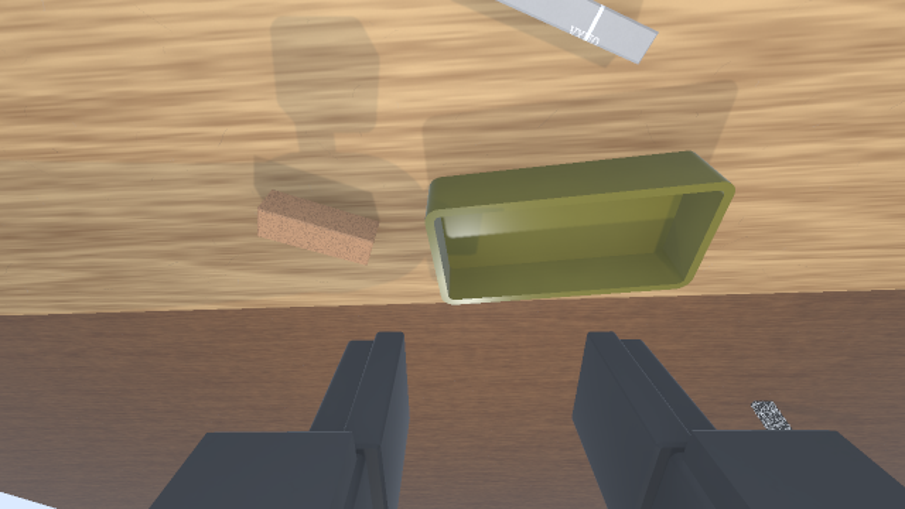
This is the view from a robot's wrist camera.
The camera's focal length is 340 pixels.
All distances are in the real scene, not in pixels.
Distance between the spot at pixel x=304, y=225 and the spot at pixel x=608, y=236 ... 184 mm
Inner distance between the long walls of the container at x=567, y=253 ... 64 mm
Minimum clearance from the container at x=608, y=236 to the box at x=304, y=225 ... 35 mm
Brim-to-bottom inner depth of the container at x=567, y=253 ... 28 mm
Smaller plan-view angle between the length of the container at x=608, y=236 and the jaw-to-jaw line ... 7°
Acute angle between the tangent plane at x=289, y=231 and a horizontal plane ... 0°
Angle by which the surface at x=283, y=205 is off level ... 90°
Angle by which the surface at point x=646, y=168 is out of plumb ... 0°
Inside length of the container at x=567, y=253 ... 140 mm
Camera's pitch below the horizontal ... 48°
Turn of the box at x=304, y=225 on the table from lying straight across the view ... 21°
